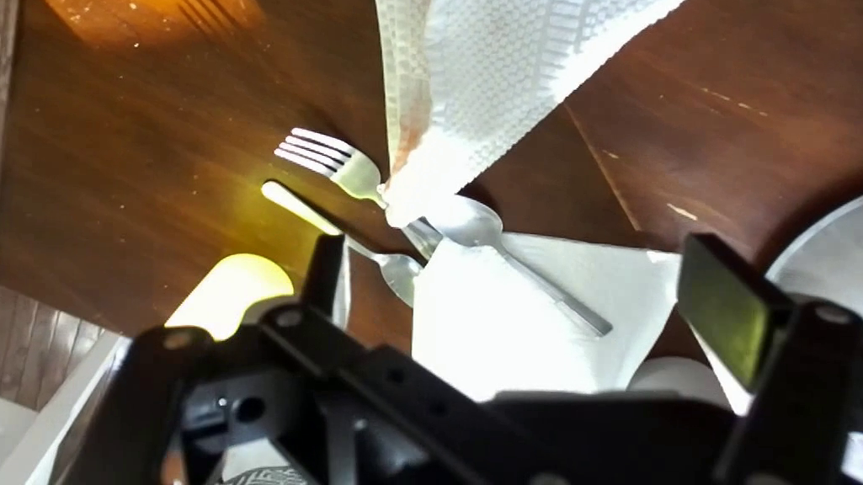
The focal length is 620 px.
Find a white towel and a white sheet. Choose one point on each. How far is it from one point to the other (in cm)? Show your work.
White towel: at (521, 39), depth ≈ 28.8 cm
White sheet: at (513, 326), depth ≈ 41.5 cm
Gap in the image plane ≈ 16.3 cm
Depth gap = 41.5 - 28.8 = 12.7 cm
Straight-line distance = √(gap in the image plane² + depth gap²) = √(16.3² + 12.7²) = 20.7 cm
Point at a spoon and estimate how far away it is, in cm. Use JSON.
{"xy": [465, 221], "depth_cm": 37.3}
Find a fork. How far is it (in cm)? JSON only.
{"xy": [355, 174], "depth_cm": 36.5}
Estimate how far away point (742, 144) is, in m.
0.33
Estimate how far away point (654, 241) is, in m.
0.37
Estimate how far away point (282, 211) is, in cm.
39.2
